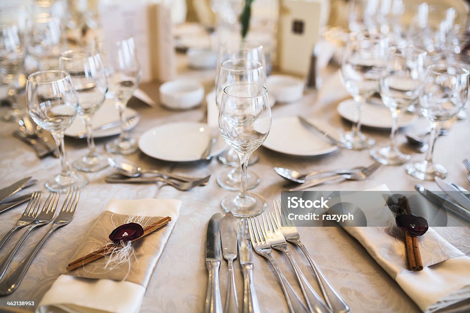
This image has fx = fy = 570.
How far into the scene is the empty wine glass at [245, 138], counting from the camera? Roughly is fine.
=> In camera coordinates, the empty wine glass at [245, 138] has a depth of 27 inches.
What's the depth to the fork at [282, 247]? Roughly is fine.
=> The estimated depth of the fork at [282, 247] from the camera is 25 inches.
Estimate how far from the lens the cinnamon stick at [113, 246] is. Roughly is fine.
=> The camera sees the cinnamon stick at [113, 246] at a depth of 24 inches.
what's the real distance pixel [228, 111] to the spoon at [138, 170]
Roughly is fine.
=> In the real scene, pixel [228, 111] and the spoon at [138, 170] are separated by 8 inches, point to point.
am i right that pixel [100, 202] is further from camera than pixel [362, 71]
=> no
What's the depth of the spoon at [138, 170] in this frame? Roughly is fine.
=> Measured from the camera, the spoon at [138, 170] is 31 inches away.
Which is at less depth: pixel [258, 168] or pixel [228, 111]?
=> Looking at pixel [258, 168] and pixel [228, 111], the camera sits closer to pixel [228, 111].
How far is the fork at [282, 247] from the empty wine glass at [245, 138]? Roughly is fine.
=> A straight line from the fork at [282, 247] to the empty wine glass at [245, 138] would be 5 inches long.
